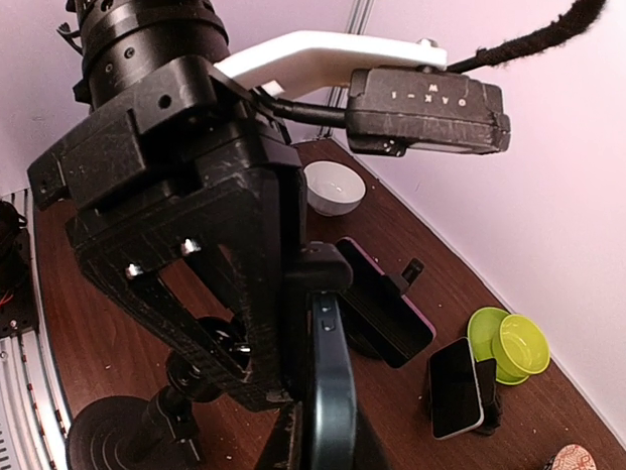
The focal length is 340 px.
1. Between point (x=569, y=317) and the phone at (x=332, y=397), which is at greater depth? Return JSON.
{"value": "point (x=569, y=317)"}
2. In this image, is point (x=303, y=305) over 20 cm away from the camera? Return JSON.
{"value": false}
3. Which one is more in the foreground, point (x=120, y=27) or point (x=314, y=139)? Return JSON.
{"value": "point (x=120, y=27)"}
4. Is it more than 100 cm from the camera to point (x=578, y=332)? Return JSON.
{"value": false}
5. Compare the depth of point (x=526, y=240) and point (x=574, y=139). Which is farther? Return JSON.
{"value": "point (x=526, y=240)"}
